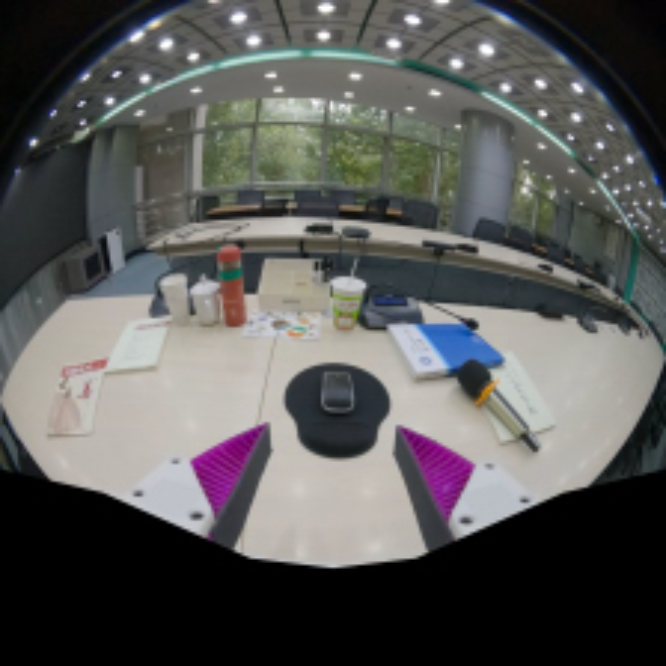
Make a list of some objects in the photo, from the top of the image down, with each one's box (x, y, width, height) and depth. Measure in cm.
1. red bottle: [217, 244, 30, 83], 62.1 cm
2. beige box: [259, 259, 71, 53], 80.9 cm
3. white cup: [161, 274, 29, 53], 61.9 cm
4. white cup: [330, 277, 36, 53], 64.4 cm
5. white cup: [190, 277, 30, 50], 63.9 cm
6. sticker sheet: [244, 312, 77, 27], 72.4 cm
7. white paper booklet: [107, 318, 65, 54], 56.8 cm
8. blue folder: [416, 324, 89, 51], 66.9 cm
9. white paper booklet: [485, 351, 71, 92], 56.3 cm
10. black microphone: [458, 360, 83, 92], 49.9 cm
11. black mouse pad: [285, 363, 104, 95], 42.4 cm
12. computer mouse: [321, 372, 33, 41], 50.5 cm

